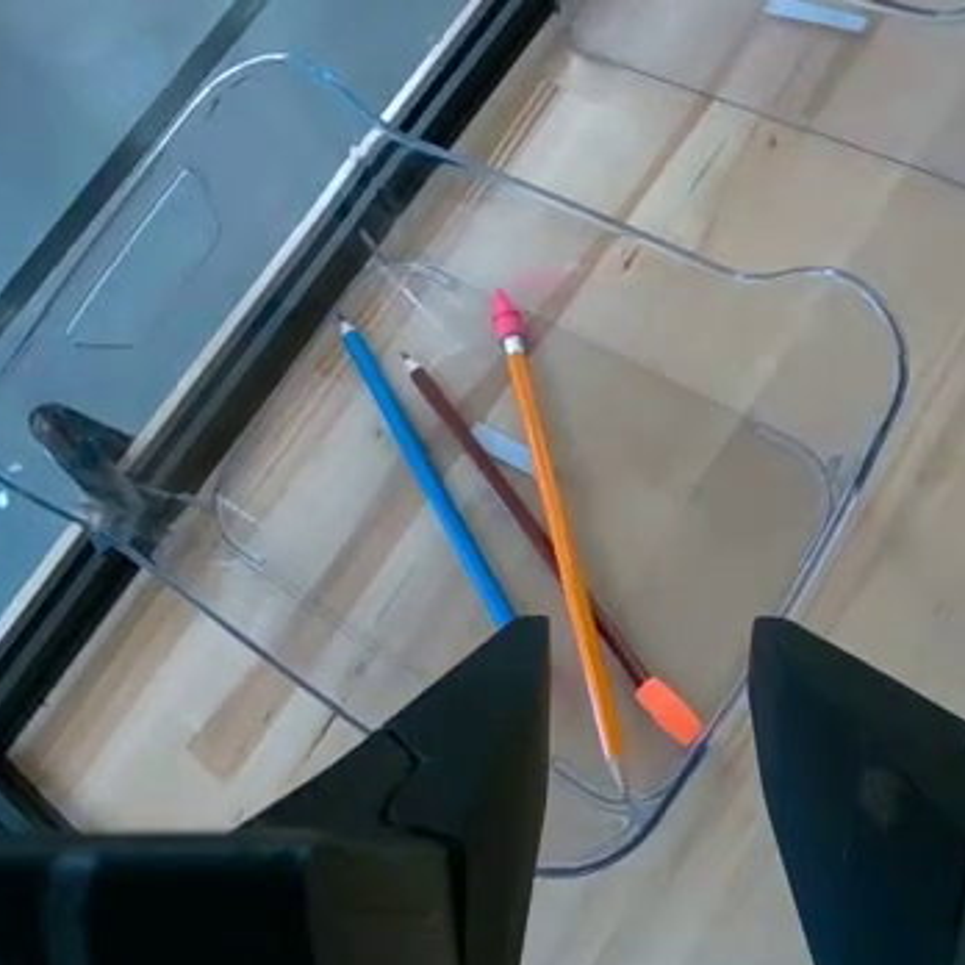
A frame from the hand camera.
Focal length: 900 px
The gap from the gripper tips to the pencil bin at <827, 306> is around 267 millimetres.
